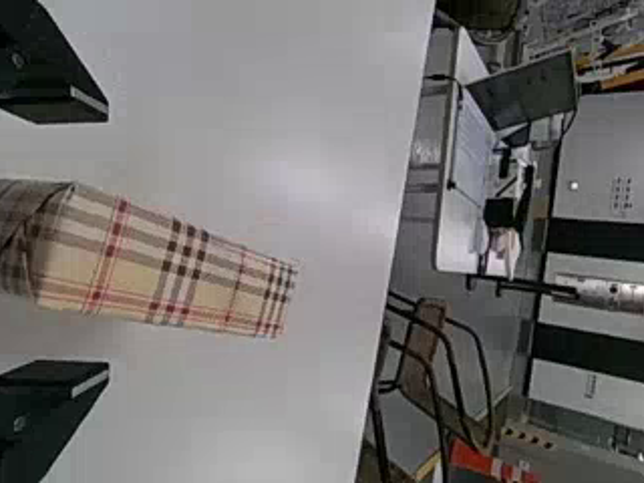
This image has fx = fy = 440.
1. Distance from camera: which is greater, the spot at (467, 186) or the spot at (143, 125)? Return JSON.
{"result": "spot at (467, 186)"}
2. Distance from camera: which is greater, the spot at (47, 125) or the spot at (598, 310)? Return JSON.
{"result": "spot at (598, 310)"}
3. Distance from camera: which is greater, the spot at (316, 429) or the spot at (194, 238)? Return JSON.
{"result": "spot at (316, 429)"}
4. How much distance lies between the spot at (530, 365) and the spot at (467, 186), point to point (millimetres)? Return JSON.
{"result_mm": 9663}
5. Compute the depth of the spot at (530, 365) in camera coordinates. Give it in millimetres. Return JSON.
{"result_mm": 9509}
6. dist the spot at (316, 429) to the spot at (194, 238) (millimetres)? Return JSON.
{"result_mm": 350}
